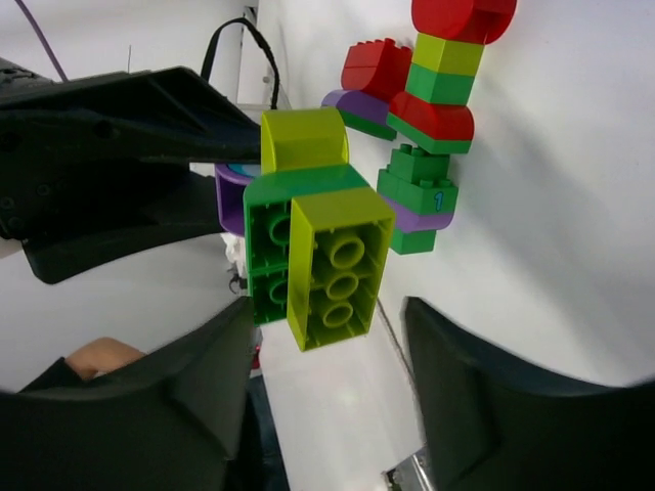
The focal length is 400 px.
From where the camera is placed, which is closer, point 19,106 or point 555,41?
point 19,106

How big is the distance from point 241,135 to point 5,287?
144.8cm

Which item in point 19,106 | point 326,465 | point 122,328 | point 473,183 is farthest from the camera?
point 122,328

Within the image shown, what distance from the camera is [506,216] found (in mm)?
250

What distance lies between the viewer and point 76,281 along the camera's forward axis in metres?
1.325

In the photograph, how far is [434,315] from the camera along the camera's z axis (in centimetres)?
12.4

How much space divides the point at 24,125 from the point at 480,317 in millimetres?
271

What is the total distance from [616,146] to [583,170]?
1.8 centimetres

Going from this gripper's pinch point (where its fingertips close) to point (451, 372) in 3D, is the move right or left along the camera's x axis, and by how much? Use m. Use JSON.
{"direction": "right", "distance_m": 0.030}

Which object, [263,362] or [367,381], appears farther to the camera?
[263,362]

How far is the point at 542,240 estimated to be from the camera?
0.227m

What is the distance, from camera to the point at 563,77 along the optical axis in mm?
206

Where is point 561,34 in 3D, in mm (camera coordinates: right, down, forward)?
(117, -112, 205)

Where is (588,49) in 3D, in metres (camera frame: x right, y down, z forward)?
(0.123, -0.098, 0.193)

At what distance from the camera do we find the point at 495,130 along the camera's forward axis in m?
0.252

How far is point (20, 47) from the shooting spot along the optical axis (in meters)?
0.754

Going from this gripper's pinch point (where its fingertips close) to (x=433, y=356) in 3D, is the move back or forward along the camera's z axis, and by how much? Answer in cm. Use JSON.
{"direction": "back", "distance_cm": 3.8}

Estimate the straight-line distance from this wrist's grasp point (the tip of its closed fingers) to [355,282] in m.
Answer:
0.014

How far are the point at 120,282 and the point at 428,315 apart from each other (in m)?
1.491

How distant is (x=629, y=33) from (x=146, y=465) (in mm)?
236

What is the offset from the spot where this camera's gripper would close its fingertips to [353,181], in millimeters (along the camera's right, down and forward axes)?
(10, -47, 1)

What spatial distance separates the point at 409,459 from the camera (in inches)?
12.97

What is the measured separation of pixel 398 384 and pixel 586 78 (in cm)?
29.1

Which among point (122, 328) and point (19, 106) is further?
point (122, 328)

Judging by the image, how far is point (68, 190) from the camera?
18.8cm

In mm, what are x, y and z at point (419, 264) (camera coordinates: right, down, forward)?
(71, 12, 342)

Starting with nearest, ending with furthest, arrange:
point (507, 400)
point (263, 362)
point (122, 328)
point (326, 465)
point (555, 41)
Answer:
point (507, 400), point (555, 41), point (326, 465), point (263, 362), point (122, 328)
